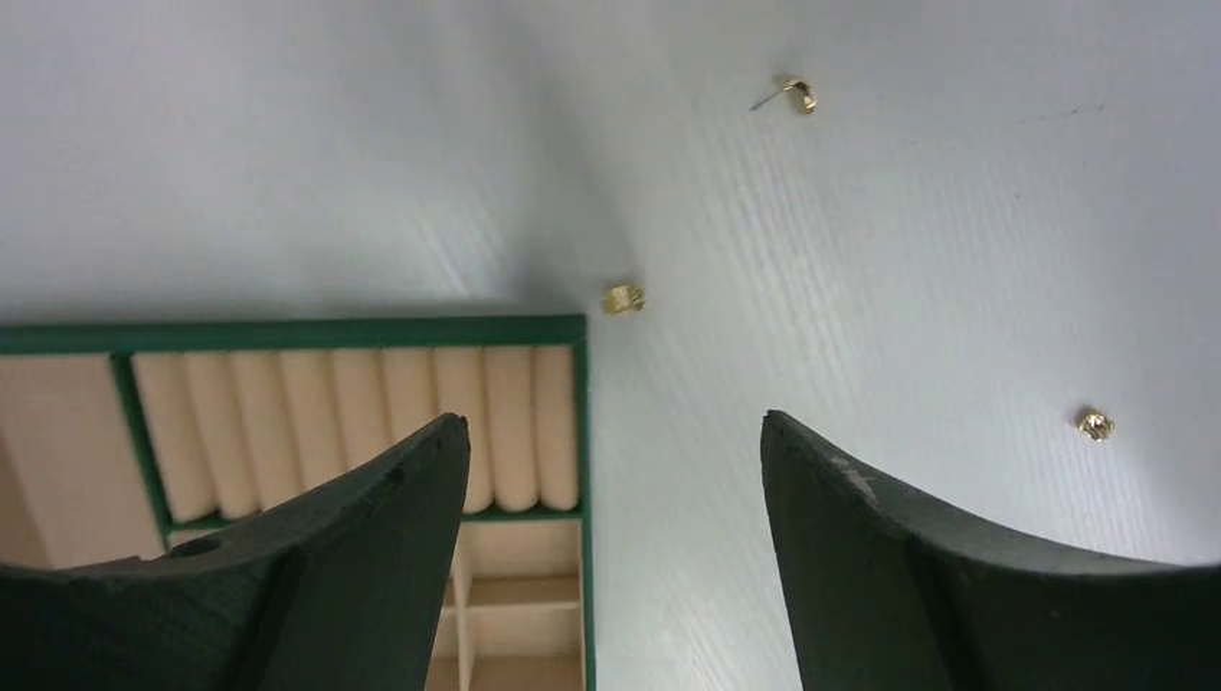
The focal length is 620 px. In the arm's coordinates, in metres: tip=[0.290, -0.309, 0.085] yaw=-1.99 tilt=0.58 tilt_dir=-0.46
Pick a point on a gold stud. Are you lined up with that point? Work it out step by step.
Gold stud: at (625, 295)
Spot straight below the gripper: (607, 337)
Offset right in the image ~ 0.006 m
Offset up in the image ~ 0.015 m
Image right, in the arm's axes = (cos(yaw), sin(yaw)) = (cos(-1.99), sin(-1.99)) = (-0.407, -0.913)
Image up, in the arm's axes = (-sin(yaw), cos(yaw)) = (0.913, -0.407)
Move = offset right * image right + offset up * image up = 0.006 * (-0.407, -0.913) + 0.015 * (0.913, -0.407) = (0.011, -0.012) m
New position = tip + move = (0.290, -0.309) + (0.011, -0.012) = (0.301, -0.321) m
Distance to move = sqrt(0.011**2 + (-0.012)**2) = 0.016 m
Lined up (within 0.02 m)? 0.016 < 0.02, so yes
